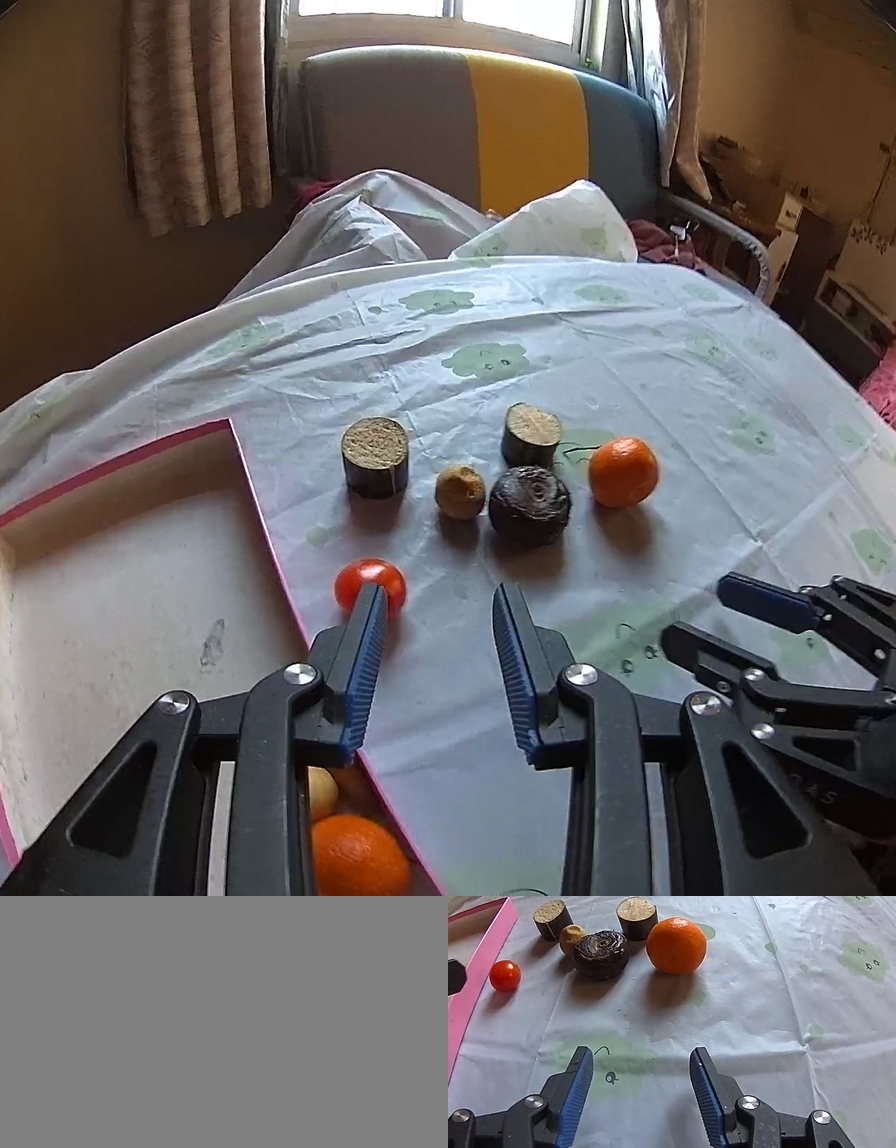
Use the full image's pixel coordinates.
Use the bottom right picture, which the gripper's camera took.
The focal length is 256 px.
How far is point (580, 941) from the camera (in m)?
0.192
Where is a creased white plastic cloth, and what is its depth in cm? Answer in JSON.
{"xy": [787, 986], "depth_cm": 15.7}
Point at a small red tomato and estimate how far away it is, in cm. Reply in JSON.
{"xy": [505, 976], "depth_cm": 19.1}
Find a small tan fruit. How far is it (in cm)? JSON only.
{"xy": [572, 937], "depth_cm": 20.2}
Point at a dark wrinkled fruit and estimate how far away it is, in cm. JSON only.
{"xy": [601, 954], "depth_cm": 18.0}
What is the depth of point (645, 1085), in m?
0.133
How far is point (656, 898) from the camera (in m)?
0.252
